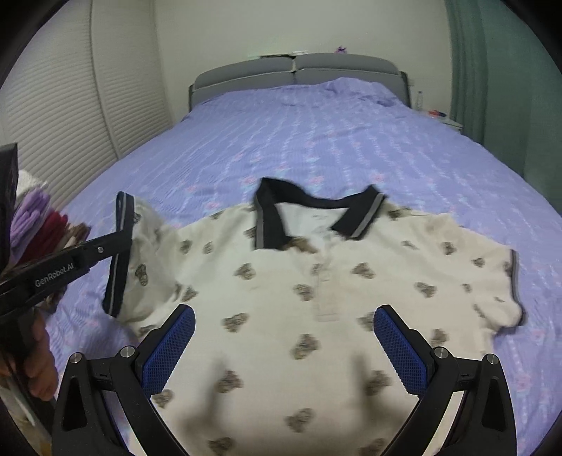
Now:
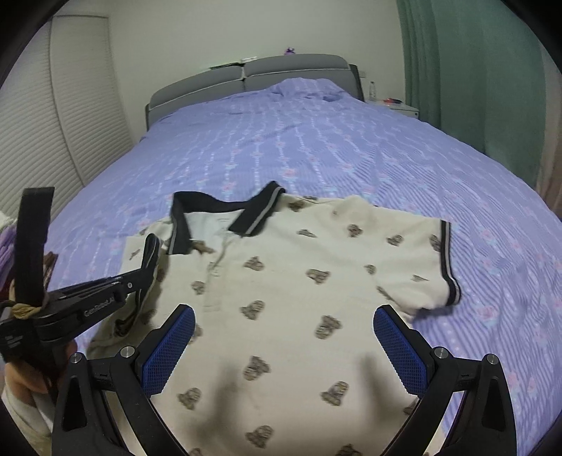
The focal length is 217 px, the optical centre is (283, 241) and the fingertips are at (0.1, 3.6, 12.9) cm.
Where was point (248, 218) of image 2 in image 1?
[352, 220]
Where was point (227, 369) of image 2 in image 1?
[350, 383]
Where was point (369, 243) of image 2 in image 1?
[460, 262]
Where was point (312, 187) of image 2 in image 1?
[402, 196]
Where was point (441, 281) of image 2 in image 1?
[514, 304]
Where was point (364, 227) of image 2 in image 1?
[456, 246]
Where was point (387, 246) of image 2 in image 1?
[474, 267]
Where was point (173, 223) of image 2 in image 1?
[257, 211]
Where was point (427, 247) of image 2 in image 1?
[501, 272]
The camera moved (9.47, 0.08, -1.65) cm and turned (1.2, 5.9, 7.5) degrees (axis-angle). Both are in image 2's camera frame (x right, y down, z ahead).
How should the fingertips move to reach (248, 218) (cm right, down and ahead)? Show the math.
Same point in image 1: (352, 220)
Lens distortion: small
Without the rotation = (352, 220) rotated by (-1.2, -5.9, -7.5) degrees = (325, 218)
Parallax in x = 325 - 248 = 77 px
Pixels from centre = 325 - 283 = 42 px
Depth = (focal length * move right - pixels from centre * move ahead) / parallax = (217 * 9.47 - 42 * (-1.65)) / 77 = (2054.99 - (-69.3)) / 77 = 2124.29 / 77 = 27.6 cm
Right of the camera = (x - centre x) * depth / focal length = (248 - 283) * 27.6 / 217 = -4.5 cm
Down from the camera = (y - centre y) * depth / focal length = (218 - 241) * 27.6 / 217 = -2.9 cm
From the fingertips = (right, down, depth) - fingertips = (-4.5, -2.9, 27.6) - (0.1, 3.6, 12.9) = (-4.6, -6.5, 14.7) cm
Between the fingers? no
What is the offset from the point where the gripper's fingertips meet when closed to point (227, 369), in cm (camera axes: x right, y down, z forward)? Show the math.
Same point in image 1: (350, 383)
Lens distortion: too large to triangulate
Estimated depth ~ 15.1 cm
Right of the camera ~ -4.6 cm
Down from the camera ~ 10.4 cm
From the fingertips = (right, down, depth) - fingertips = (-4.6, 10.4, 15.1) - (0.1, 3.6, 12.9) = (-4.7, 6.8, 2.2) cm
Between the fingers? no
